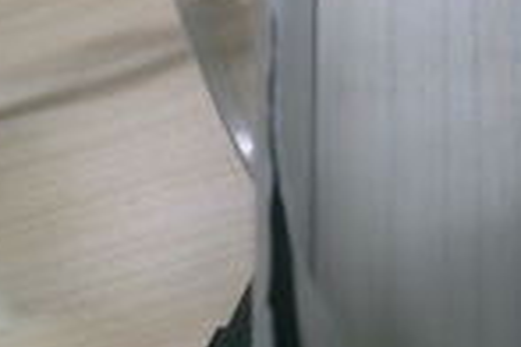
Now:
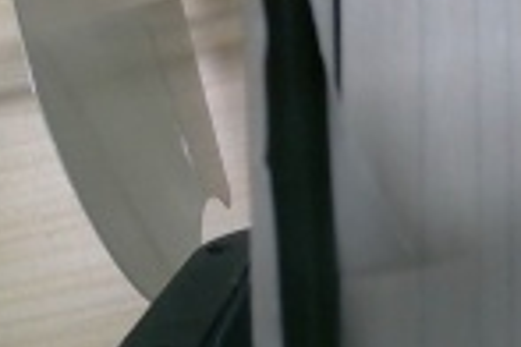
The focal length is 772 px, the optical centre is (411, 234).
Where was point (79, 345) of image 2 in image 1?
[167, 296]
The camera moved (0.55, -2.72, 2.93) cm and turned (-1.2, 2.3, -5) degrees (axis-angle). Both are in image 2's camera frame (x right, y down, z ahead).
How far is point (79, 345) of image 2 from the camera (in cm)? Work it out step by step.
Same point in image 1: (167, 296)
Lens distortion: small
Without the rotation = (167, 296) rotated by (1.2, -2.3, 5) degrees = (129, 257)
Disparity in y = 257 − 345 = -88 px
Pixels from centre = 257 − 234 = 23 px
Depth = (focal length × move down − pixels from centre × move ahead) / disparity = (772 × (-2.72) − 23 × 2.93) / (-88) = (-2099.84 − 67.39) / (-88) = -2167.23 / (-88) = 24.6 cm
